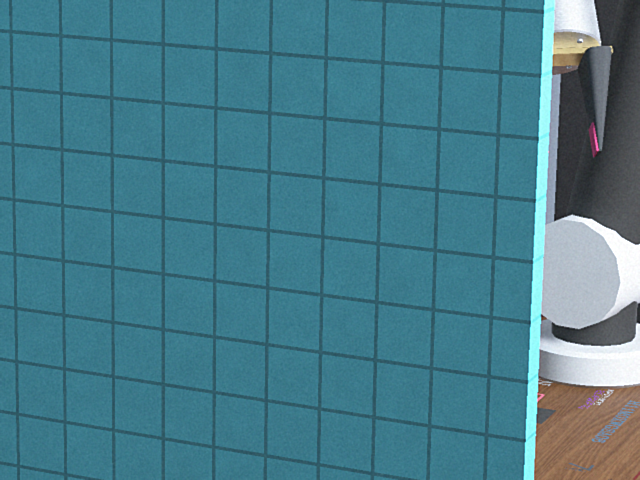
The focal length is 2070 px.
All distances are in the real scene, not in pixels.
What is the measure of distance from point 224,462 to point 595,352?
2.088 ft

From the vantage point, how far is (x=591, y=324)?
1.969 metres

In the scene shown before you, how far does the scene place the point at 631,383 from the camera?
1981mm

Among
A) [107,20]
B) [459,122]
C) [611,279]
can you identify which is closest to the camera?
[459,122]

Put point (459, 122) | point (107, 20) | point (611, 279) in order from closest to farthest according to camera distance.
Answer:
point (459, 122) < point (107, 20) < point (611, 279)

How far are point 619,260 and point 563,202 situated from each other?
1.779 metres

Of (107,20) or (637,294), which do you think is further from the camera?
(637,294)

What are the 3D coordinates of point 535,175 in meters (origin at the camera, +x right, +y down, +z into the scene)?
(0.135, -0.040, 1.296)

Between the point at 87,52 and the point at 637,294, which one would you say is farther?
the point at 637,294

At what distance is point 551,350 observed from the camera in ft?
6.521

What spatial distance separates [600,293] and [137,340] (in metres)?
0.649

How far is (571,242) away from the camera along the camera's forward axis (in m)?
1.965

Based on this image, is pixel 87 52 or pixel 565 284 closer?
pixel 87 52

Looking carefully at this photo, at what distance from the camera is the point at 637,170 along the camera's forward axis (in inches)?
76.51

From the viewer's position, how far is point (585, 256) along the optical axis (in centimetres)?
195.9

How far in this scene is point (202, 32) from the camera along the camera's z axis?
53.95 inches

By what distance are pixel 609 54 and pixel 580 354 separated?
36.2cm

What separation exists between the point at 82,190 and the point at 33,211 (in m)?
0.044

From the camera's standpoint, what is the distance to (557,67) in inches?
69.52

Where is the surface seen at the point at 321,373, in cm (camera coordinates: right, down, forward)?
(0.1, 9.0, 138.7)

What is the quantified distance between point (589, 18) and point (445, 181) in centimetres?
45.4

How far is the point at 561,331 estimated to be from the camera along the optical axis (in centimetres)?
201.3

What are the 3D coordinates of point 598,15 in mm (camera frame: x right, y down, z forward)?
(488, -393, 3616)
